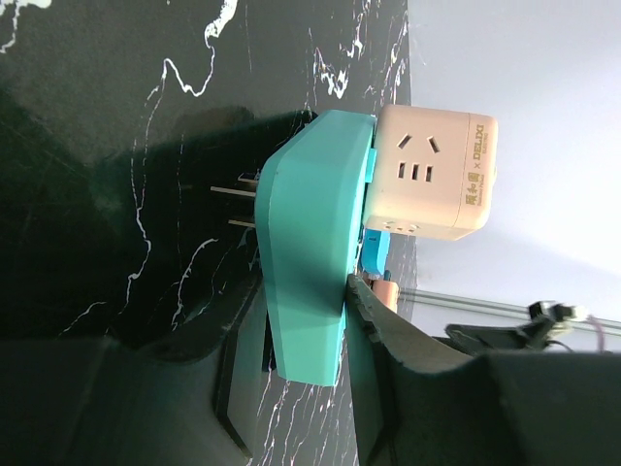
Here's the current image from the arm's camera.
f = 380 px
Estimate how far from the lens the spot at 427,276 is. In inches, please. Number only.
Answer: 39.9
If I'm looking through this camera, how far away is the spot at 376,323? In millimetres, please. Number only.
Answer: 96
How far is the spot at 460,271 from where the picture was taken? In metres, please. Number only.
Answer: 0.934
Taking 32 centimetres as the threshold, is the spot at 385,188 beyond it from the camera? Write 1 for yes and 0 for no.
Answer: 0
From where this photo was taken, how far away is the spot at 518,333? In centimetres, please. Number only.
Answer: 45.8
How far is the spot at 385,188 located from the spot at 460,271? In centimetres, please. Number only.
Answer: 83.7
